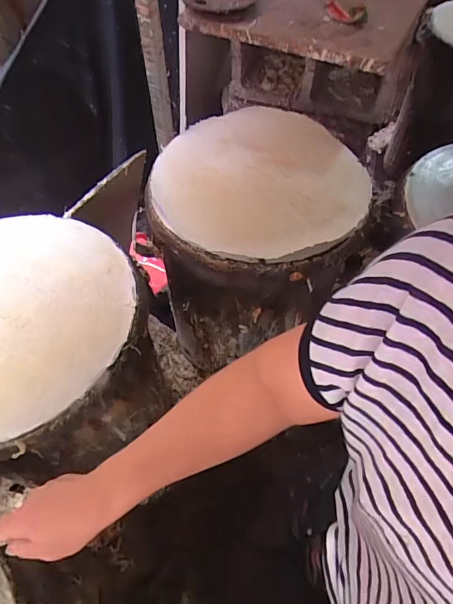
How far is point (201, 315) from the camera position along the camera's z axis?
837mm

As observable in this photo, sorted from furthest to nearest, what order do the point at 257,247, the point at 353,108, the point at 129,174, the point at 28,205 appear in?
the point at 28,205 > the point at 353,108 > the point at 129,174 > the point at 257,247

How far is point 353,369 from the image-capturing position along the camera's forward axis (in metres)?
0.304

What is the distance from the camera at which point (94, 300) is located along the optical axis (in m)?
0.616

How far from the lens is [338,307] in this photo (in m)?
0.323

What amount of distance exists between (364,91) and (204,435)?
0.956 meters

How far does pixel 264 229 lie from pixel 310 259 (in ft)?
0.288

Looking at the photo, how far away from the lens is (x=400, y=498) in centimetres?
28.5

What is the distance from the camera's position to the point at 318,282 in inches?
29.06

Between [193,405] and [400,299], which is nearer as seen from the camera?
[400,299]

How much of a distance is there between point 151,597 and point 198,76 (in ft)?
4.280

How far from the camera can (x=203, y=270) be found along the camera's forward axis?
69.7 cm

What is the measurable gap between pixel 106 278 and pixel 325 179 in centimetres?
41.4

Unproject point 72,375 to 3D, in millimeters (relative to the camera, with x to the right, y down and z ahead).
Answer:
(-197, 93, 547)

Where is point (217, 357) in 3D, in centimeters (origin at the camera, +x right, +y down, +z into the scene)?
(-2.0, 12.1, 94.4)

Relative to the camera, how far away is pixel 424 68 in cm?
123.8

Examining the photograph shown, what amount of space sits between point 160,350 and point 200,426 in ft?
2.674

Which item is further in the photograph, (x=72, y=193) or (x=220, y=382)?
(x=72, y=193)

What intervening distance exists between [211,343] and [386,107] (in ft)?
2.124

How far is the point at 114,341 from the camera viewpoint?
575 millimetres

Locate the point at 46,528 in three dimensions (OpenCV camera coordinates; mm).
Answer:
(-165, 207, 391)

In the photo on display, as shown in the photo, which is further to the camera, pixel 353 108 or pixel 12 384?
pixel 353 108

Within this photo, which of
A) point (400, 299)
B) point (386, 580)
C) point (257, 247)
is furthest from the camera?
point (257, 247)
